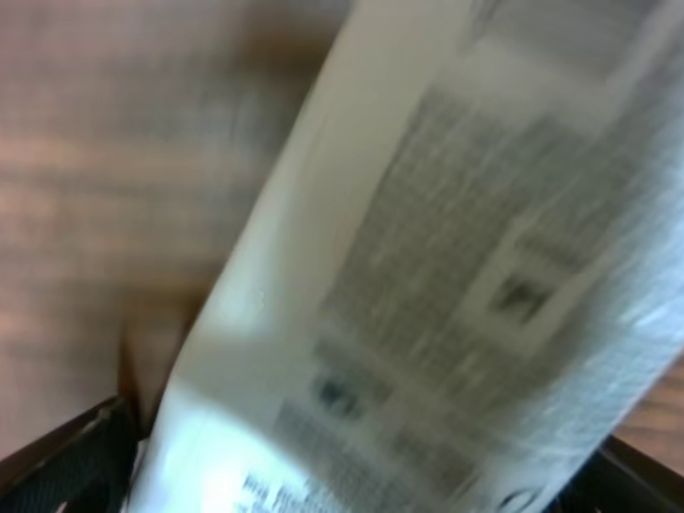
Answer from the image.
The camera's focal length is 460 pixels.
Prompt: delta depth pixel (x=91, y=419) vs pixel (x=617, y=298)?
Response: Relative to pixel (x=617, y=298), pixel (x=91, y=419) is further back by 1.1 inches.

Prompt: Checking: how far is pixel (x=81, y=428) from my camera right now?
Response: Looking through the camera, pixel (x=81, y=428) is about 3.0 inches away.

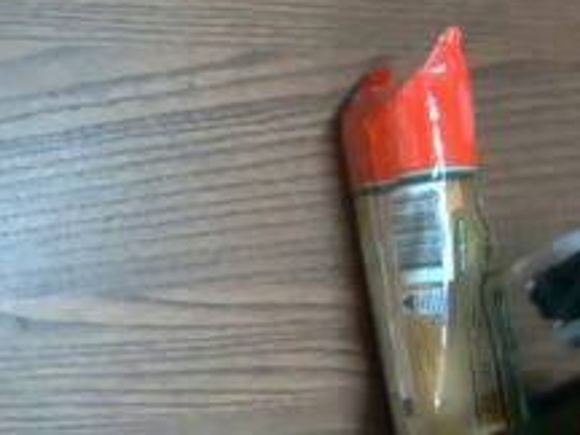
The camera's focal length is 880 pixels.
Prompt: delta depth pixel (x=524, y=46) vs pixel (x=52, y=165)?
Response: Relative to pixel (x=52, y=165), pixel (x=524, y=46) is further back by 5.5 inches.

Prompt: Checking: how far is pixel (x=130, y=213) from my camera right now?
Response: Looking through the camera, pixel (x=130, y=213) is about 16.1 inches away.

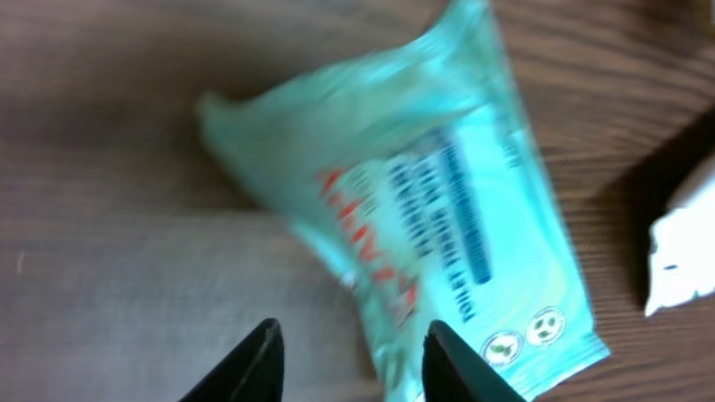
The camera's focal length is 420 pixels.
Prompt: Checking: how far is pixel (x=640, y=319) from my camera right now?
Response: Looking through the camera, pixel (x=640, y=319) is about 7.2 inches away.

